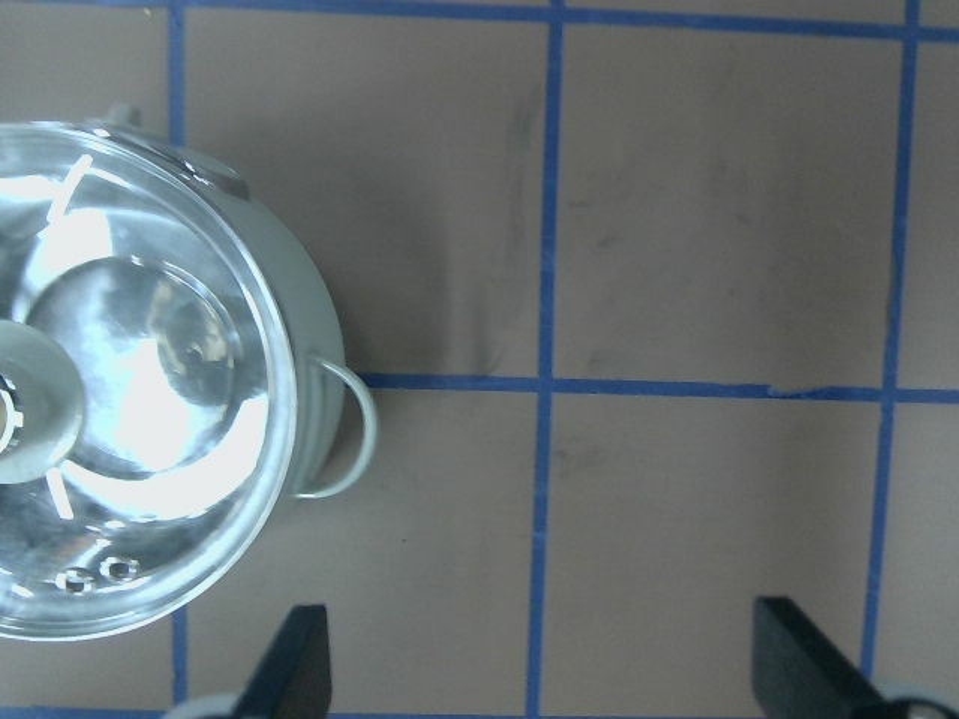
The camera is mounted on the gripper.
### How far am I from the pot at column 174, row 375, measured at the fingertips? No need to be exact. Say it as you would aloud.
Thirty centimetres.

